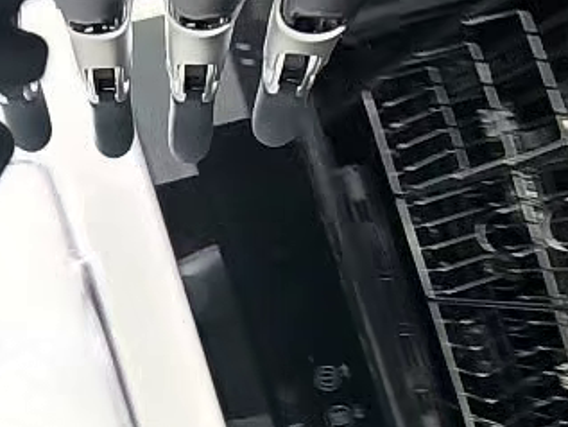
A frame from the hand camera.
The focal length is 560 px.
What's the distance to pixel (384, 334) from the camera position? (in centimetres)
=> About 37.5 centimetres
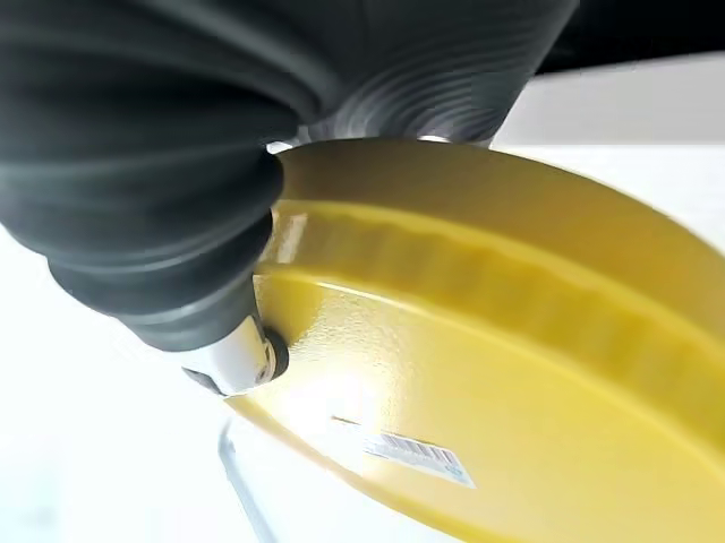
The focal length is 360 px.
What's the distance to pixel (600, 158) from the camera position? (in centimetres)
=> About 20.0 centimetres
